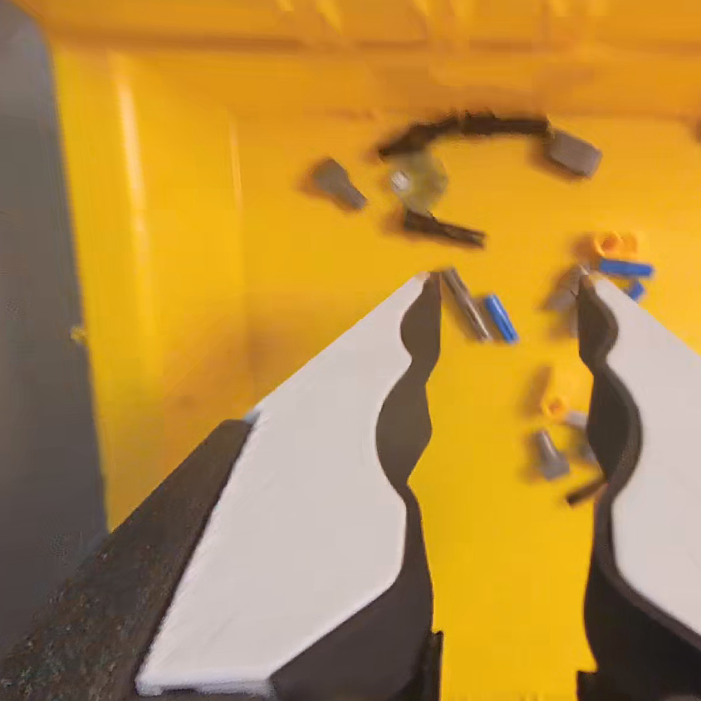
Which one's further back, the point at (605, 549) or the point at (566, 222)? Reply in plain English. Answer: The more distant is the point at (566, 222).
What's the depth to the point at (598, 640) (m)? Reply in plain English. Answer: About 0.073 metres.
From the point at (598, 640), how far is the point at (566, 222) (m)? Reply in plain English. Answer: 0.135 metres
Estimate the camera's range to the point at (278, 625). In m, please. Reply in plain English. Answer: Maybe 0.071 metres.
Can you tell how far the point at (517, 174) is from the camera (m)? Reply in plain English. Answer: I'd estimate 0.183 metres.
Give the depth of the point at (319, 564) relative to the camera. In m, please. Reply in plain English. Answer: 0.076 metres or so.
